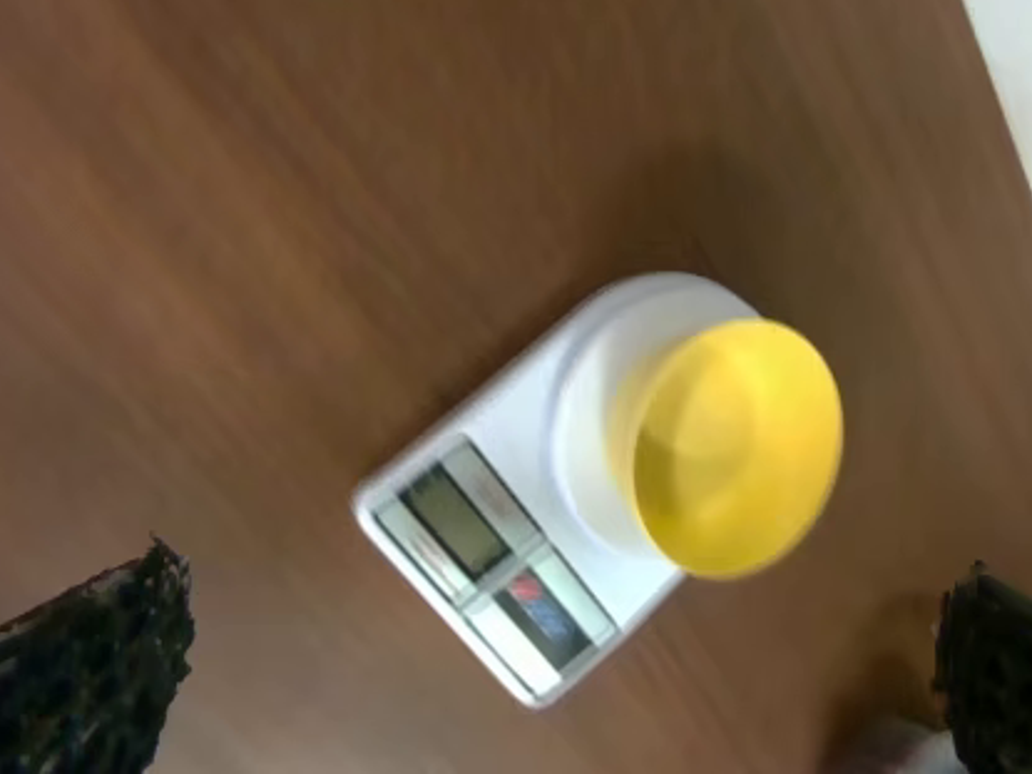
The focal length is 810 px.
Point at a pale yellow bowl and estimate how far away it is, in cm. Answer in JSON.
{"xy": [729, 411], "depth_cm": 41.6}
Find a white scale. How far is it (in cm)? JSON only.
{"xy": [496, 511], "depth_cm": 38.6}
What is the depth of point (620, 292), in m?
0.405
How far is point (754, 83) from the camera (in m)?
0.453
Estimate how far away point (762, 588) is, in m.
0.498
